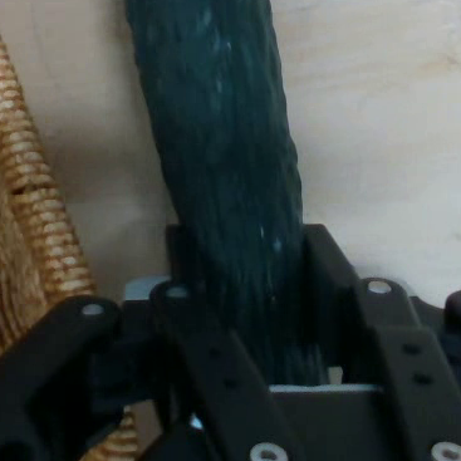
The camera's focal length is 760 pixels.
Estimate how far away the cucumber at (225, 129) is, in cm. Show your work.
Real size ≈ 3.1 cm
Endpoints: (156, 144), (286, 117)
Apparent size = √((286 − 156)² + (144 − 117)²) = 133 px
Distance = focal length × real size / apparent size = 760 × 3.1 / 133 = 17.7 cm
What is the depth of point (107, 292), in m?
0.217
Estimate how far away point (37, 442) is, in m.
0.107
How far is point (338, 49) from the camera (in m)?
0.207
